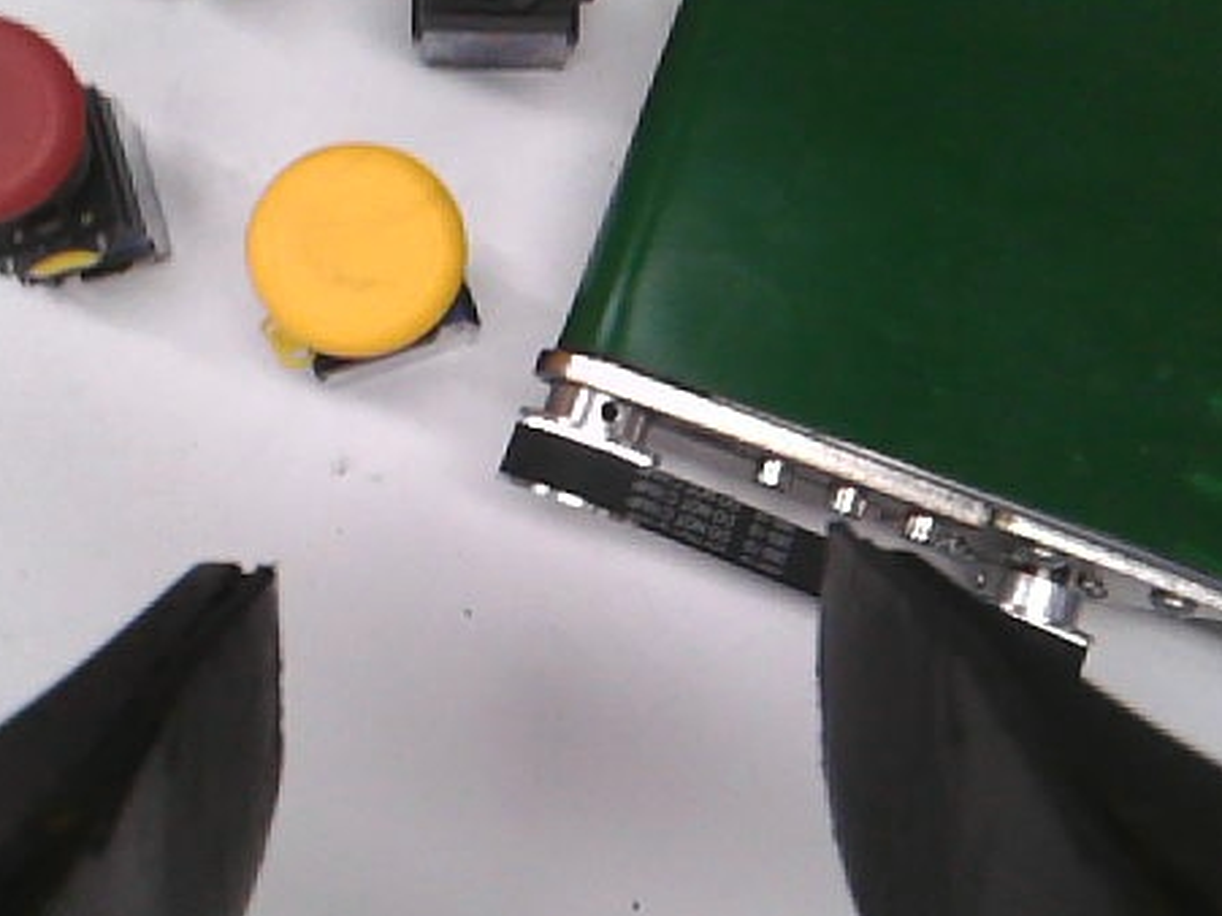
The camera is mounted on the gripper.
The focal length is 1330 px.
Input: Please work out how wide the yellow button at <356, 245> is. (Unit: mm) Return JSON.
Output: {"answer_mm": 38}
